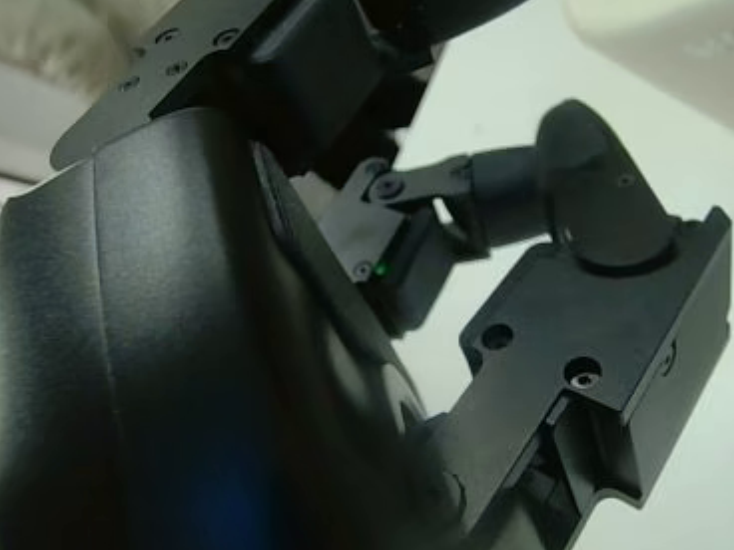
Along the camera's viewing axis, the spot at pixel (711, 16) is 4.9 in out.
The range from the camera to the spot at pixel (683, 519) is 9.9 in.
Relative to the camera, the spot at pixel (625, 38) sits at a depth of 5.8 in.
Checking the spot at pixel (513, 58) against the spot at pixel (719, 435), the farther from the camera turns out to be the spot at pixel (513, 58).
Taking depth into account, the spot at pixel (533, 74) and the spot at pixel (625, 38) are 11.9 in apart.
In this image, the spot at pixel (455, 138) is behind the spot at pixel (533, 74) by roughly 3.3 in.
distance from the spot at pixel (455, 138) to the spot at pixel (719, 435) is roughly 13.3 in
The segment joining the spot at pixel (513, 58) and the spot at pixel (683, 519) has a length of 13.9 in.
